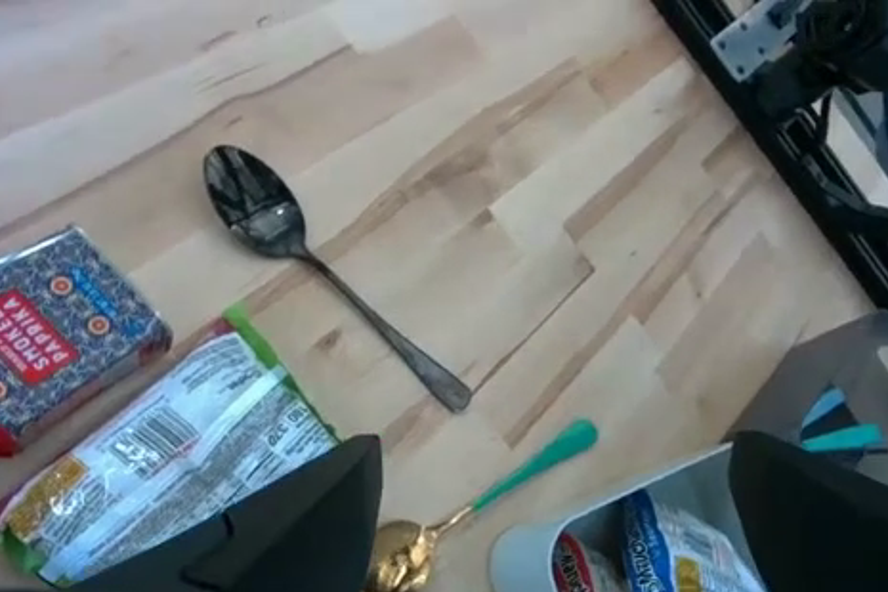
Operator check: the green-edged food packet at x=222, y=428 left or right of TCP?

Left.

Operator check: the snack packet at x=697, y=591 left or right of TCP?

Right.

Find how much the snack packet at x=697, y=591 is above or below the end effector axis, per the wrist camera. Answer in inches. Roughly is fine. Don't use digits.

Down seven inches.

